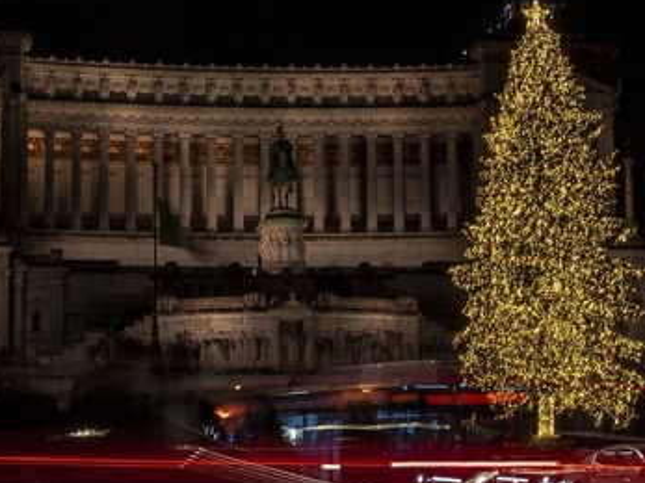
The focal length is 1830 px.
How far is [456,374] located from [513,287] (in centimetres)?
712

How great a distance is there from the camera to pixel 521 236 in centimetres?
5320

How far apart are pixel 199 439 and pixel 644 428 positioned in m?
25.1

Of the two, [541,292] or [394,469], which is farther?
[541,292]

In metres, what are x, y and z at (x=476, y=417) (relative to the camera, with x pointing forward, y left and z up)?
(60.95, -5.16, -5.87)

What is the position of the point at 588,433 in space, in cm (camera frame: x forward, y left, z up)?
(5428, -793, -574)

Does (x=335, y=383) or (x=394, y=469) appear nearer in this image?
(x=394, y=469)

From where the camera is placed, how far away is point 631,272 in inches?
2140

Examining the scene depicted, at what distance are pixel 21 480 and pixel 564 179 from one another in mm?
22001

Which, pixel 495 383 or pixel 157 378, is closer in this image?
pixel 157 378

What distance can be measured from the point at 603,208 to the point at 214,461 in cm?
2138

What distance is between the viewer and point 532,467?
39.1 meters

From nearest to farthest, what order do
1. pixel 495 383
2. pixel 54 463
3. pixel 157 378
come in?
pixel 54 463 → pixel 157 378 → pixel 495 383

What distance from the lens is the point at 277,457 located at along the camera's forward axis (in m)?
38.8

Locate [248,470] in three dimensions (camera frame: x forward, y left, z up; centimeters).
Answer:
(3817, 155, -478)

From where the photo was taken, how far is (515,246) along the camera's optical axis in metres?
53.1

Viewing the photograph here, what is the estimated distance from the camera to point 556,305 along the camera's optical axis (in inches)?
2069

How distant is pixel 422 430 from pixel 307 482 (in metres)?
13.4

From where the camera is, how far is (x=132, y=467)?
3835 centimetres

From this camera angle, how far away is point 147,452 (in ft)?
126

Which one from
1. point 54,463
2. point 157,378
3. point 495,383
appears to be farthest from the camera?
point 495,383

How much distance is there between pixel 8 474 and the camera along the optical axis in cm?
3700

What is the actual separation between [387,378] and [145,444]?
52.1 ft
